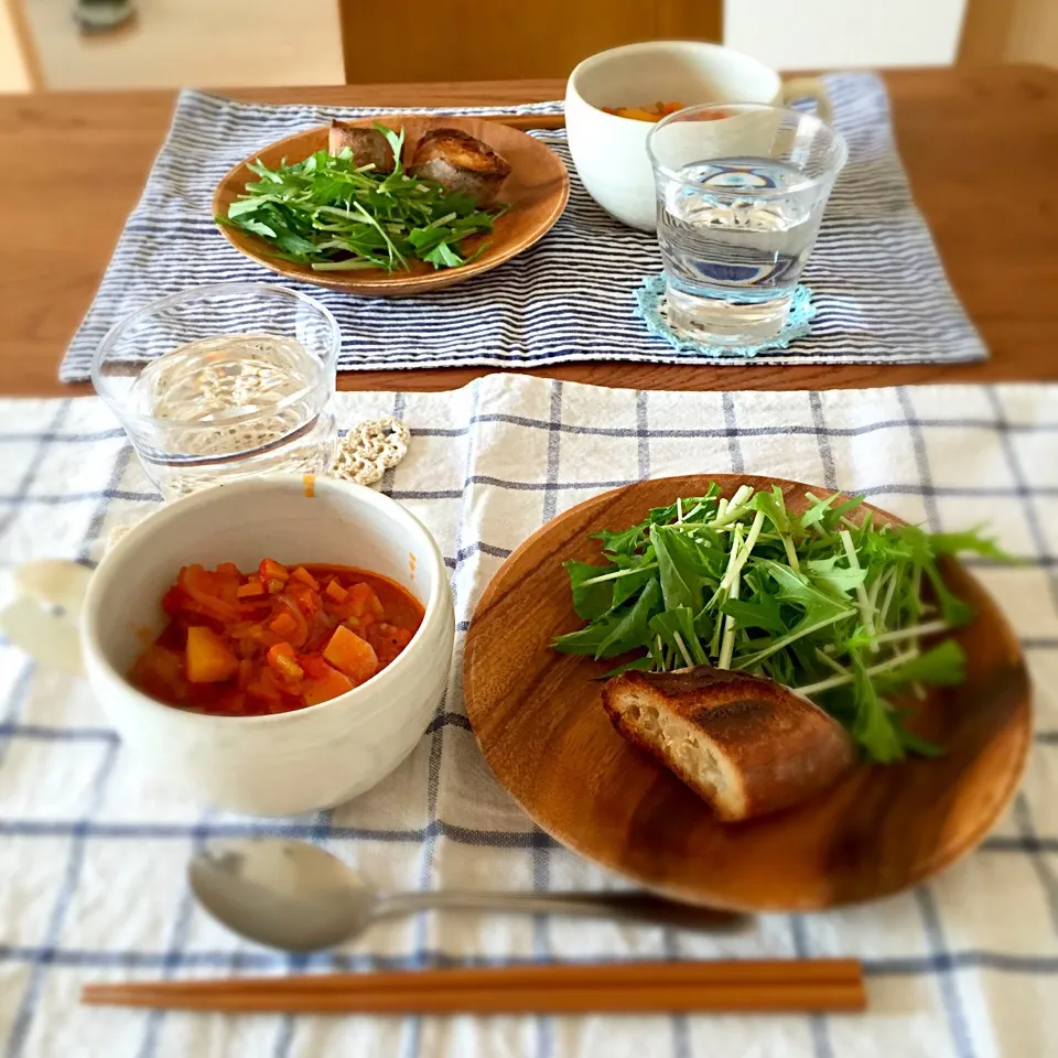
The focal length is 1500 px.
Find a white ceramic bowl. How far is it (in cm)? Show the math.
Position in the image: (292, 737)
Edges: (81, 635), (451, 655)
Size in the image = √((451 − 81)² + (655 − 635)²) = 371 px
Actual size ≈ 11.8 cm
Depth = focal length × actual size ÷ size in the image = 1500 × 11.8 ÷ 371 = 47.7 cm
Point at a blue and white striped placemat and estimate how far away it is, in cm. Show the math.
Position in the image: (556, 272)
Edges: (119, 246), (946, 279)
Size in the image = √((946 − 119)² + (279 − 246)²) = 828 px
Actual size ≈ 43.1 cm
Depth = focal length × actual size ÷ size in the image = 1500 × 43.1 ÷ 828 = 78.1 cm
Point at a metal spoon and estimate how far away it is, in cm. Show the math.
Position in the image: (346, 904)
Edges: (192, 886), (747, 917)
Size in the image = √((747 − 192)² + (917 − 886)²) = 556 px
Actual size ≈ 17.3 cm
Depth = focal length × actual size ÷ size in the image = 1500 × 17.3 ÷ 556 = 46.7 cm
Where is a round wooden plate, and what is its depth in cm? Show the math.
Position in the image: (661, 810)
Edges: (463, 673), (996, 814)
Size in the image = √((996 − 463)² + (814 − 673)²) = 551 px
Actual size ≈ 17.6 cm
Depth = focal length × actual size ÷ size in the image = 1500 × 17.6 ÷ 551 = 47.9 cm
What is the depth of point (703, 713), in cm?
47.8
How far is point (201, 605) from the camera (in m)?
0.50
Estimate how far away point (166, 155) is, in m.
0.90
